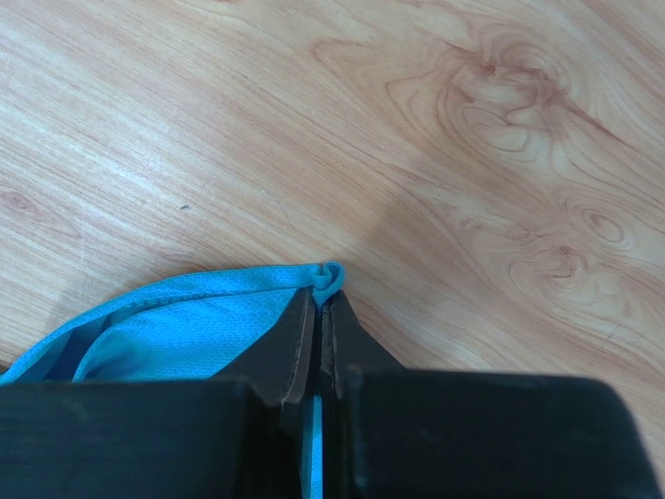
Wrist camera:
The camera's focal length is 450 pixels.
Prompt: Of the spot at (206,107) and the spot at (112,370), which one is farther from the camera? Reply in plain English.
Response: Looking at the spot at (112,370) and the spot at (206,107), the one further back is the spot at (112,370).

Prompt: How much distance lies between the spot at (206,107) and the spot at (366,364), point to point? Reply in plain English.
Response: Straight-line distance, the spot at (206,107) to the spot at (366,364): 9.4 cm.

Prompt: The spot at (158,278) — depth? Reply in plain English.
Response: The camera's distance to the spot at (158,278) comes out to 15.2 cm.

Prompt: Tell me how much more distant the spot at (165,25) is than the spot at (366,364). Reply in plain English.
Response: The depth gap between the spot at (366,364) and the farther spot at (165,25) is 4.4 cm.

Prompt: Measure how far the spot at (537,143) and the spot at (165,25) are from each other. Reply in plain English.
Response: Between the spot at (537,143) and the spot at (165,25), the distance is 11.8 cm.

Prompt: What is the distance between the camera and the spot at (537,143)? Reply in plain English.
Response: The spot at (537,143) sits 14.0 cm from the camera.

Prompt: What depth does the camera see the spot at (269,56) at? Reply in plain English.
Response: The camera is separated from the spot at (269,56) by 13.2 cm.

